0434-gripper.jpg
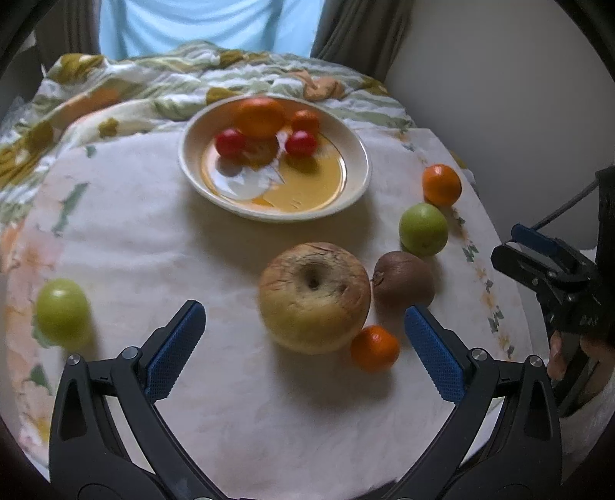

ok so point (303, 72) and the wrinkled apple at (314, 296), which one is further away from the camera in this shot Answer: point (303, 72)
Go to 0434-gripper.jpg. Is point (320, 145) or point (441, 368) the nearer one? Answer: point (441, 368)
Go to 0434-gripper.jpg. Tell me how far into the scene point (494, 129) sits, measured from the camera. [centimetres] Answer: approximately 59.2 centimeters
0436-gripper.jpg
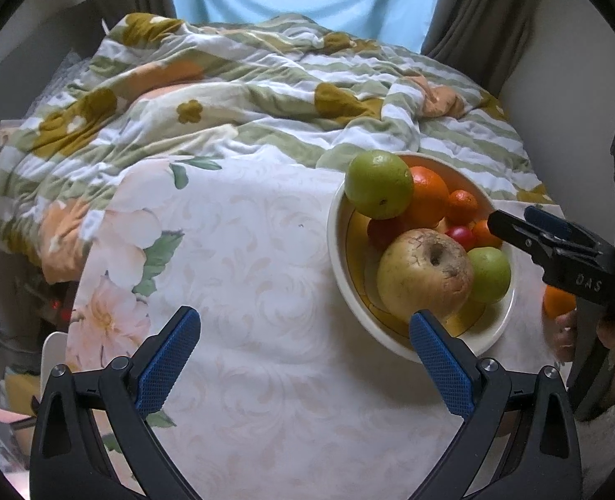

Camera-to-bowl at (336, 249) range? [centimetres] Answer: approximately 18.4 centimeters
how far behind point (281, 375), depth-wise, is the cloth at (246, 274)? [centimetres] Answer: approximately 2.8 centimeters
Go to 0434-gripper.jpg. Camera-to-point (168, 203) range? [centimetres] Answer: approximately 19.5 centimeters
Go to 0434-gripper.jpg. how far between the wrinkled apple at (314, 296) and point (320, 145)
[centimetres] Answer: approximately 20.8 centimeters
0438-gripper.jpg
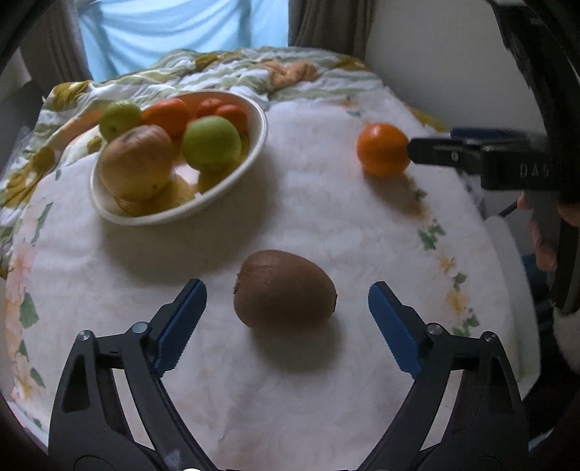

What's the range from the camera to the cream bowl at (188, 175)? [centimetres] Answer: approximately 19.8 centimeters
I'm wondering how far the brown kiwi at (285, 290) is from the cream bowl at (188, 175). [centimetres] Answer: approximately 14.9 centimeters
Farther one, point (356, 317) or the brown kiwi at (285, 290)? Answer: point (356, 317)
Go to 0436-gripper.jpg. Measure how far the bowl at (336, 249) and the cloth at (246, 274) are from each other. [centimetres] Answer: approximately 7.7 centimeters
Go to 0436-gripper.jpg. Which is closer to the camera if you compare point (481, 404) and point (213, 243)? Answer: point (481, 404)
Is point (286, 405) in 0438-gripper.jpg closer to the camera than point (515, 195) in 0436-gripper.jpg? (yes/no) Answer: yes
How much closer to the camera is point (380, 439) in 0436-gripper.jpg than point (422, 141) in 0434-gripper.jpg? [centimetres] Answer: 21.1 centimeters
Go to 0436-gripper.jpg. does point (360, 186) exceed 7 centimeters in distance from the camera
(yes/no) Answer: yes
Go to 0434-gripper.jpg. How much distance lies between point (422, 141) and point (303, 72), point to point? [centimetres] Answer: approximately 62.6 centimeters
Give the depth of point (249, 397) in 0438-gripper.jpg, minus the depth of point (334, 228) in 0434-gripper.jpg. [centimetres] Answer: -11.1 centimeters
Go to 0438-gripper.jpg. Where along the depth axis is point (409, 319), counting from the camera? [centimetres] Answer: approximately 7.5 centimeters
